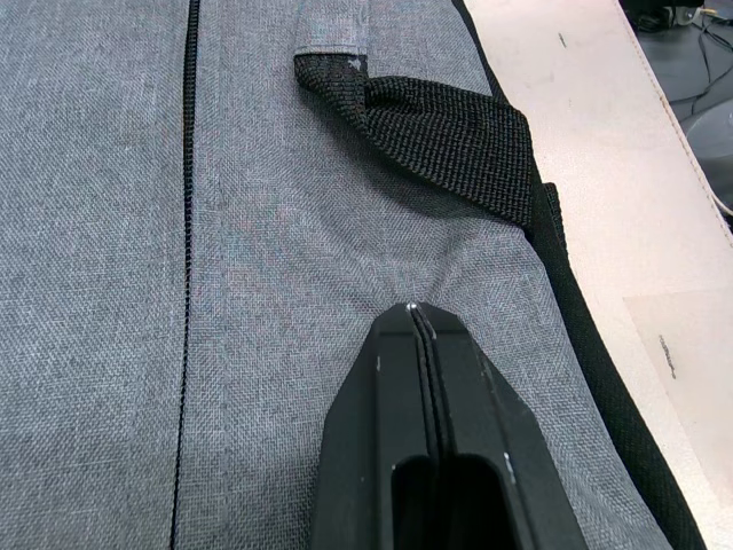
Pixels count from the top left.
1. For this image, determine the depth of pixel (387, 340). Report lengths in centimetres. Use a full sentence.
From where the picture was taken, pixel (387, 340) is about 7.5 centimeters away.
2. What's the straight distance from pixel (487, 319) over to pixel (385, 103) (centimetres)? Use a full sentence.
The distance from pixel (487, 319) to pixel (385, 103) is 6.3 centimeters.
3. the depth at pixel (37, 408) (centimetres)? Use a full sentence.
From the look of it, pixel (37, 408) is 7.8 centimeters from the camera.
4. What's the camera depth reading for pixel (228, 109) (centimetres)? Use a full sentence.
The camera is separated from pixel (228, 109) by 11.8 centimeters.
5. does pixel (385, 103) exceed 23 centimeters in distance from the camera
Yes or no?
No.
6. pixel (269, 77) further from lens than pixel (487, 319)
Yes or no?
Yes.
